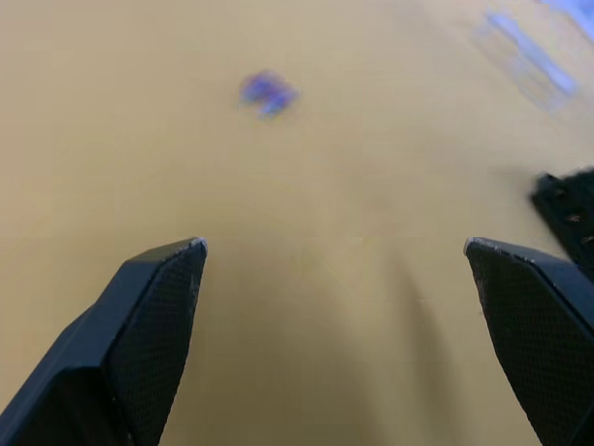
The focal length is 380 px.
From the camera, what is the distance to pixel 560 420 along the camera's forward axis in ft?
0.211

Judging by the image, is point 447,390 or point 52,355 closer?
point 52,355

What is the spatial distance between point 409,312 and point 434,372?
22 mm

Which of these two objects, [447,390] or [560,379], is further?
[447,390]

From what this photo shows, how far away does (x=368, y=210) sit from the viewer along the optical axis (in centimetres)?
15.8

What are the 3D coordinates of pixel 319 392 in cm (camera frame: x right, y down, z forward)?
(0.7, 4.8, 10.8)

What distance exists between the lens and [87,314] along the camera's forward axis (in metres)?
0.063

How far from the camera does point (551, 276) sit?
0.068 m

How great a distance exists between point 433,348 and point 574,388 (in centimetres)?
7.3

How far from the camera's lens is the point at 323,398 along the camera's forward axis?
10.8 centimetres

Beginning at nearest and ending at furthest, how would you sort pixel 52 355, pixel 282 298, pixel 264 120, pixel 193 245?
pixel 52 355 → pixel 193 245 → pixel 282 298 → pixel 264 120

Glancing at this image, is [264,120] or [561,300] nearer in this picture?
[561,300]

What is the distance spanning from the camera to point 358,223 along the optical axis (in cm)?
15.3

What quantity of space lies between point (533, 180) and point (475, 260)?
0.626 ft

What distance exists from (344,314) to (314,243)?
2.7 centimetres

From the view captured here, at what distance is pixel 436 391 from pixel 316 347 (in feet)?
0.141

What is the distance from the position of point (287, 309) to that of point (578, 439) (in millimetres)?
76

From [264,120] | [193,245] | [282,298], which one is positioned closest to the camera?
[193,245]

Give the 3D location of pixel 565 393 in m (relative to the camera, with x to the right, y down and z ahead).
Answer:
(0.046, 0.029, 0.063)

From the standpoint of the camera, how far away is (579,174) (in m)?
0.213

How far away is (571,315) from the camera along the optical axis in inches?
2.44

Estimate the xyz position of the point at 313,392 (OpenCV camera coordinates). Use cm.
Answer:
(0.5, 4.7, 10.7)

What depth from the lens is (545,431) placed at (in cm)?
6.7
